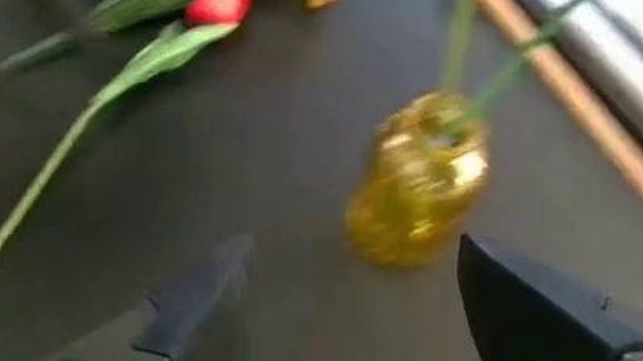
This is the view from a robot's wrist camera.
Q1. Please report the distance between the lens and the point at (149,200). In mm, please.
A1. 306

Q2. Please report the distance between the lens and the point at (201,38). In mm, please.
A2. 356

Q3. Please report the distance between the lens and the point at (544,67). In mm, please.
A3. 406

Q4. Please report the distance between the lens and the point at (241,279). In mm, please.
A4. 88

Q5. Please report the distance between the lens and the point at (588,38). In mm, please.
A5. 406

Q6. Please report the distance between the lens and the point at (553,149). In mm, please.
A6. 362

